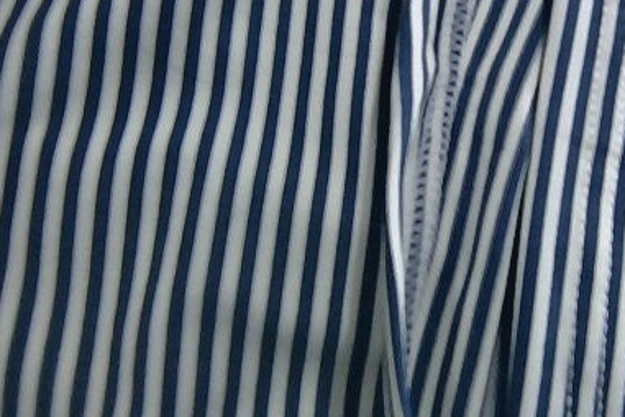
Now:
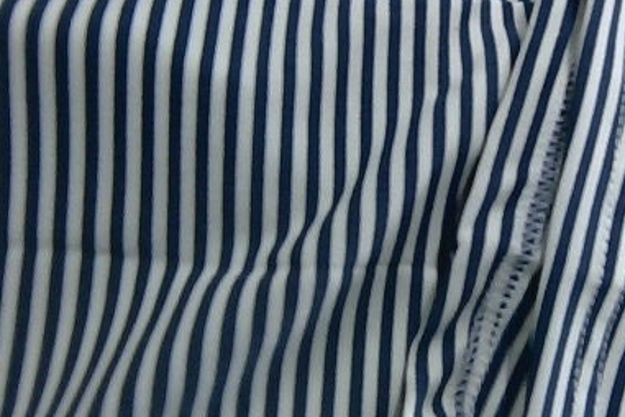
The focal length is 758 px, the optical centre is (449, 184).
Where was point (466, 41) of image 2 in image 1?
out of view
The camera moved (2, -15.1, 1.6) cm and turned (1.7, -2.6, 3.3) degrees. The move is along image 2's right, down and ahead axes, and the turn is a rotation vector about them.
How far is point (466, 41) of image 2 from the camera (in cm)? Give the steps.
In image 1: out of view, so can't triangulate
Depth: about 19.0 cm
